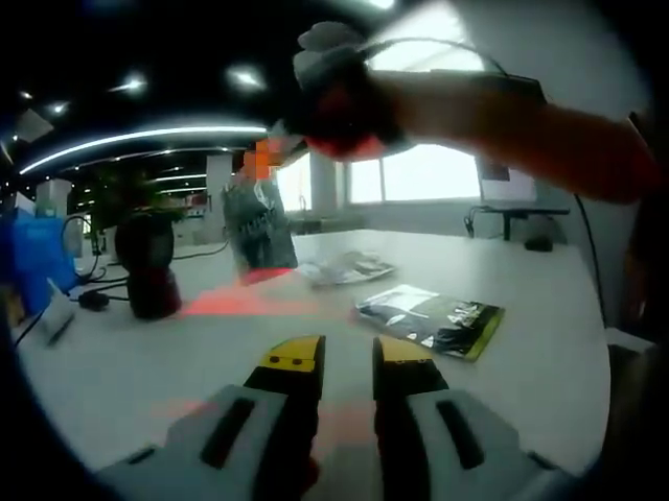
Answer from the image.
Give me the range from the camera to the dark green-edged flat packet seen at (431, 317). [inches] 8.1
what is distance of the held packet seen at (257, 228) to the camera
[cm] 24.1
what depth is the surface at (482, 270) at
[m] 0.354
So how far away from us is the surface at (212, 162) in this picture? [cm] 449.4
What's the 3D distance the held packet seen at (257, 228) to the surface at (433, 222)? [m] 1.551
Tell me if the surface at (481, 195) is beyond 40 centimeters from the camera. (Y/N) Y
